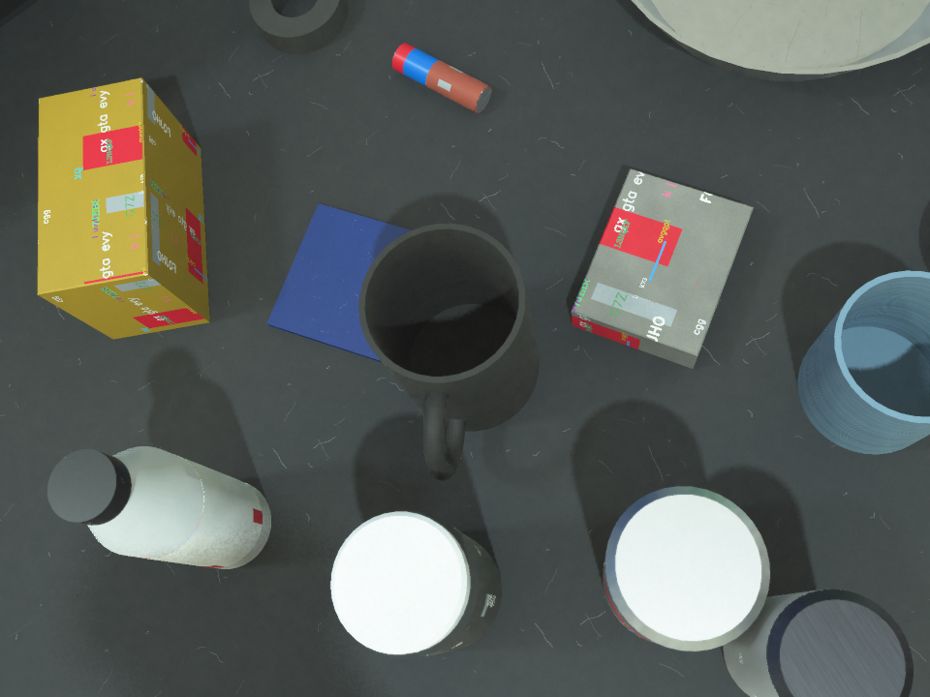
Query: From the camera's point of view, is the jar @ (414, 586) or the box @ (661, 267) farther away?
Result: box
Query: From the camera's point of view, is the bottle @ (161, 506) or the point at (813, 416) farther away?
Result: point at (813, 416)
Query: From the camera's point of view, is the point at (697, 374) or the point at (336, 584) farther away?
Result: point at (697, 374)
Query: From the camera's point of view, is the point at (450, 336) or the point at (758, 560) farther away?
Result: point at (450, 336)
Query: How far off is the point at (693, 297) from the bottle @ (161, 506), in centimetres? Leave out the unit.
Result: 29.2
Query: distance the jar @ (414, 586) and the point at (336, 584)
Use centimetres. Leave out the unit.
Result: 3.3
Query: What is the depth value of the point at (369, 662), in centimetres? Leave out the unit.
Result: 49.8
Query: Let me know the depth of the point at (693, 297). Use centimetres. Leave out the unit.
Result: 50.2
